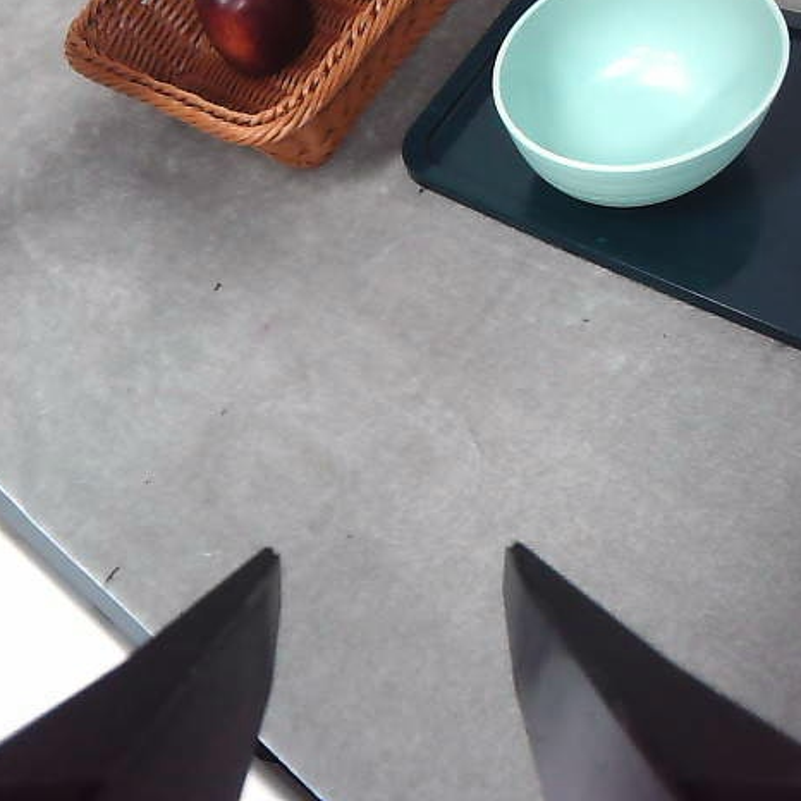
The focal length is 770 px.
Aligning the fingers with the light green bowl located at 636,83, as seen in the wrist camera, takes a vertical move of 73 millimeters up.
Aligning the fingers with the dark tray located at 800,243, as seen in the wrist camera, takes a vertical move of 8 millimeters up.
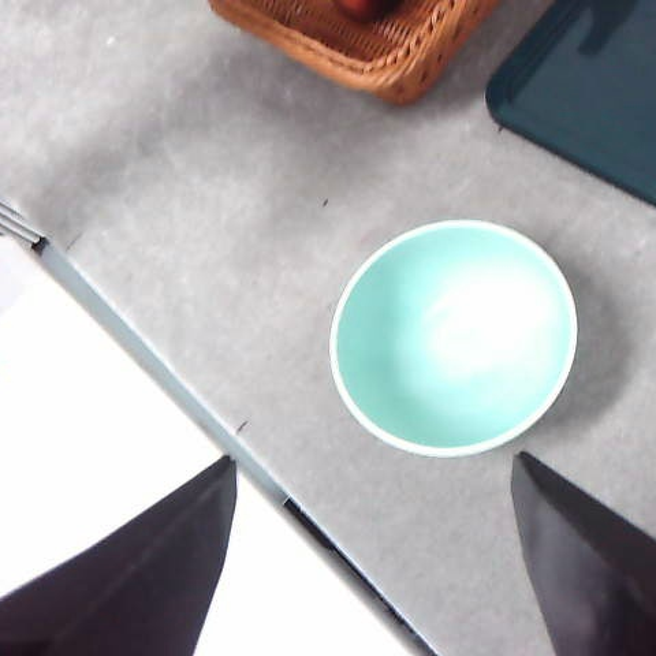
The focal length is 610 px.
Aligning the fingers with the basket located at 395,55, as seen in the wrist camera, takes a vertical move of 89 millimeters up.
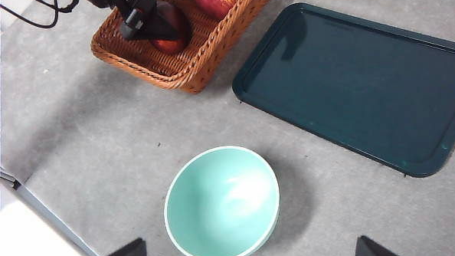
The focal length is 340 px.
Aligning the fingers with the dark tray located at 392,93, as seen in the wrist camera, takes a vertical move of 7 millimeters up.
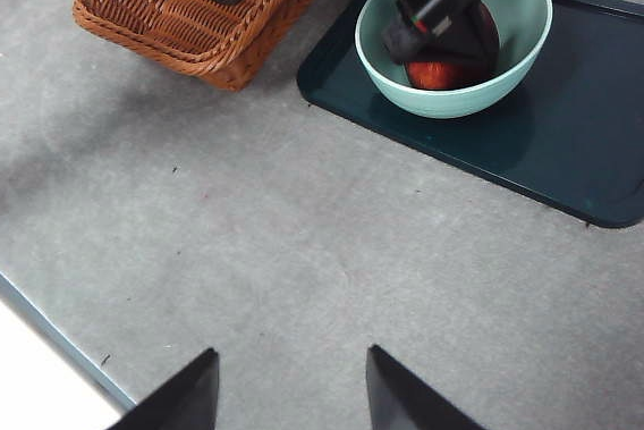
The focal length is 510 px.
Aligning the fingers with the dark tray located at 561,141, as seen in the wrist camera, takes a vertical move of 12 millimeters up.
